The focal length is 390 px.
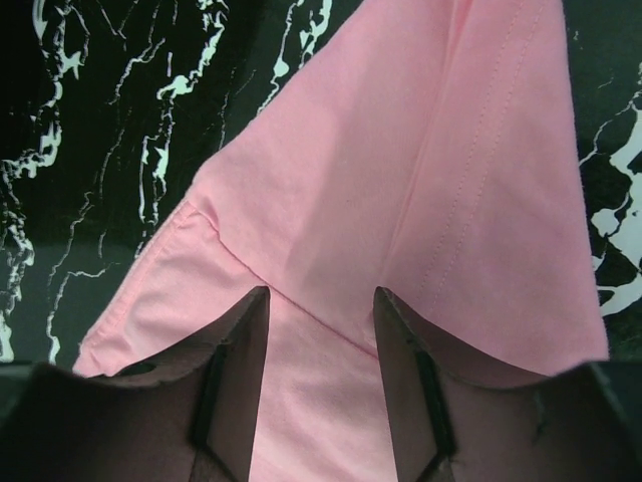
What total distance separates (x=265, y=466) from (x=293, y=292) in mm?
84

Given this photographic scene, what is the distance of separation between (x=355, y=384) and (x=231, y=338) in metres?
0.083

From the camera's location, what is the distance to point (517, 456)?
0.048 m

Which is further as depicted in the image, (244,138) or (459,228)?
(244,138)

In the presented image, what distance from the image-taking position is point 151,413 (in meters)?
0.050

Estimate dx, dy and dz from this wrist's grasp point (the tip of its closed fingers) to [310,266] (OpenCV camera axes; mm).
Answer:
(-4, -10, 19)

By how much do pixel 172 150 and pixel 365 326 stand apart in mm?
128

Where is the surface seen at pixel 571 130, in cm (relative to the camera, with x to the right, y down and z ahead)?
(7.9, -3.7, 12.4)

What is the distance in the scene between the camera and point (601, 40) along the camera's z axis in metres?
0.121

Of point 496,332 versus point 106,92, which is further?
point 106,92

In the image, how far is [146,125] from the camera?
0.657 ft

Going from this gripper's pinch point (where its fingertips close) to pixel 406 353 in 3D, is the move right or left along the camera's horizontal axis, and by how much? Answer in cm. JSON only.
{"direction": "right", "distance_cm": 2.1}

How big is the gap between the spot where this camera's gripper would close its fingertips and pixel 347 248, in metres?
0.023

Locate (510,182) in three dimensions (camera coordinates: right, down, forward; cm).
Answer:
(6.2, -2.1, 13.0)

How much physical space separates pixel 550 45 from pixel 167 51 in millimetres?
167

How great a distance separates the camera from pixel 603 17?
121 mm

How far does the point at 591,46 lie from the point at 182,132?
6.65 inches

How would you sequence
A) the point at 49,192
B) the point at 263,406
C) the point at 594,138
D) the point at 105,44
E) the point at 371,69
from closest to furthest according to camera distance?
the point at 594,138, the point at 371,69, the point at 263,406, the point at 105,44, the point at 49,192

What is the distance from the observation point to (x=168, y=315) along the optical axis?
19.8 cm

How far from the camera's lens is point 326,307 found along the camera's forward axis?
0.544ft

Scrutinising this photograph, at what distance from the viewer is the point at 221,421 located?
0.081 m

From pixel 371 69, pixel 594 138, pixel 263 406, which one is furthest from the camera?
pixel 263 406

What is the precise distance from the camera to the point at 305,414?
166 mm

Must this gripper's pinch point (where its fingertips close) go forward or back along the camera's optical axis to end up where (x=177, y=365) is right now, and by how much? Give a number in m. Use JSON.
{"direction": "back", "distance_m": 0.071}

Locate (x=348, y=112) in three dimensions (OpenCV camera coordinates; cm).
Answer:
(0.9, -5.2, 15.5)

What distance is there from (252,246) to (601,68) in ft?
0.468

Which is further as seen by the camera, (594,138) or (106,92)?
(106,92)
